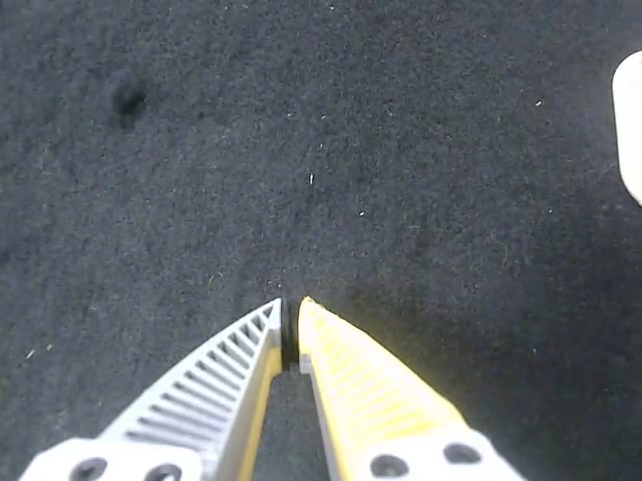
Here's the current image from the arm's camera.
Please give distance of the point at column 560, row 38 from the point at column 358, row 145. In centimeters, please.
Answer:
10.1 cm
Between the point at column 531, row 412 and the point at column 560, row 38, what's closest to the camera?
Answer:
the point at column 531, row 412
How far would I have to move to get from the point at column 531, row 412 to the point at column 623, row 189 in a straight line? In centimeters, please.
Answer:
9.6 cm
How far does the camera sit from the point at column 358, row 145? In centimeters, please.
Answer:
18.9 cm
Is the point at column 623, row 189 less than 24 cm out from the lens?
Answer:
yes
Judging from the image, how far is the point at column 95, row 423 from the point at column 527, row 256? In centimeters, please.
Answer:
17.6 cm
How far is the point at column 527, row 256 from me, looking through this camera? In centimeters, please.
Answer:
17.8 cm
